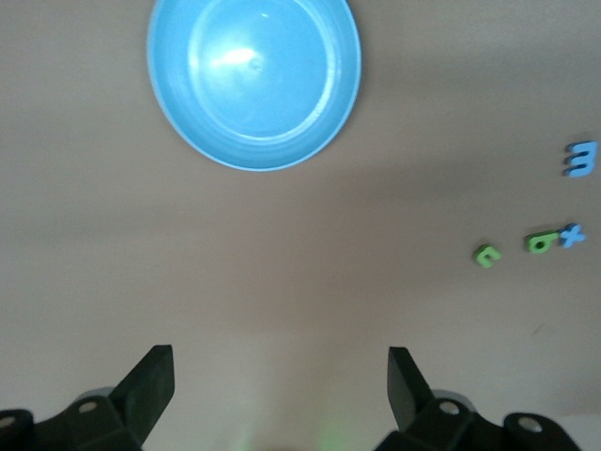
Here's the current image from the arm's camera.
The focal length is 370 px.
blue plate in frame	yes
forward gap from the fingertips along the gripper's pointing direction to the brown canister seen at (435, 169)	not in view
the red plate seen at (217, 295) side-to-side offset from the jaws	not visible
